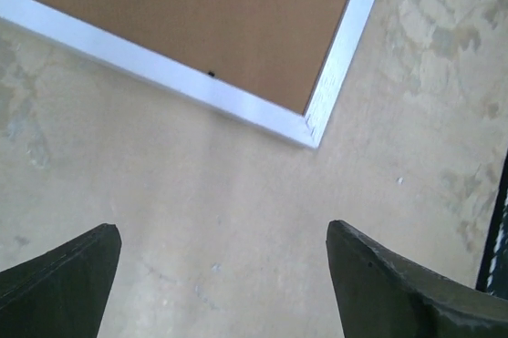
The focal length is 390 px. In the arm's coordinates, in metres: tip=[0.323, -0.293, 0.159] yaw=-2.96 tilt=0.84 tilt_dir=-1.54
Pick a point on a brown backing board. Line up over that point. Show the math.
Brown backing board: pixel (231, 5)
Spot straight below the gripper: (200, 197)
Gap right in the image: about 0.019 m
Gap up in the image: about 0.135 m
Image right, in the arm's axes = (cos(yaw), sin(yaw)) = (cos(-2.96), sin(-2.96)) = (-0.984, -0.181)
Image up, in the arm's axes = (-sin(yaw), cos(yaw)) = (0.181, -0.984)
Move = gap right * image right + gap up * image up = 0.019 * (-0.984, -0.181) + 0.135 * (0.181, -0.984) = (0.006, -0.136) m
Goal = tip + move = (0.323, -0.293) + (0.006, -0.136) = (0.329, -0.429) m
Distance to move = sqrt(0.006^2 + (-0.136)^2) = 0.136 m
Lined up to begin with (within 0.02 m)? 0.136 >= 0.02, so no
